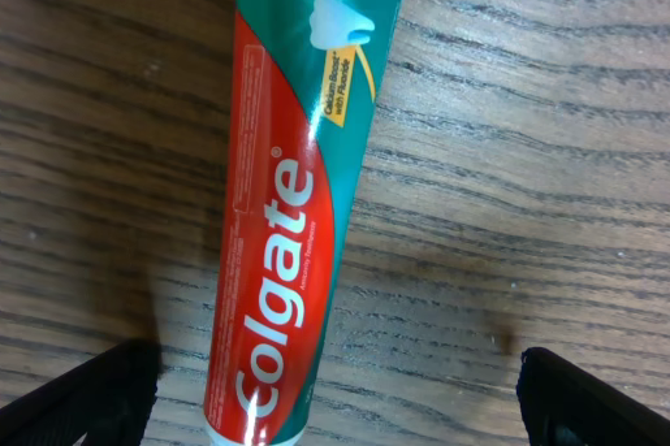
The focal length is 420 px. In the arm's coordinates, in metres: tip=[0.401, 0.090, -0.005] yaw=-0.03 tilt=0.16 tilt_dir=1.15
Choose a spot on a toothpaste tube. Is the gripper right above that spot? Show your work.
Toothpaste tube: at (315, 22)
Spot straight below the gripper: (329, 347)
Gap right in the picture ≈ -0.004 m
Gap up in the picture ≈ 0.069 m
Picture right, in the arm's axes = (cos(yaw), sin(yaw)) = (cos(-0.03), sin(-0.03)) = (1.000, -0.030)
Picture up, in the arm's axes = (-sin(yaw), cos(yaw)) = (0.030, 1.000)
Move = gap right × picture right + gap up × picture up = -0.004 × (1.000, -0.030) + 0.069 × (0.030, 1.000) = (-0.002, 0.069) m
Target = tip + move = (0.401, 0.090) + (-0.002, 0.069) = (0.399, 0.159) m
Distance to move = √((-0.002)² + 0.069²) = 0.069 m
Lined up (within 0.02 m)? 0.069 ≥ 0.02, so no
